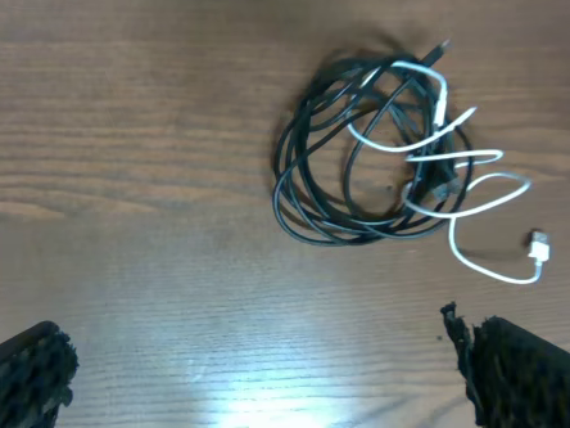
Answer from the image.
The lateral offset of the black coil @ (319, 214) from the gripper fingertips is 4 cm to the right.
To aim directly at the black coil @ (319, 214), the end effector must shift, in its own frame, down.
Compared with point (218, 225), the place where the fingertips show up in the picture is lower.
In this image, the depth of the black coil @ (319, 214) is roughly 36 cm.
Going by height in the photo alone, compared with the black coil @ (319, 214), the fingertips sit lower.
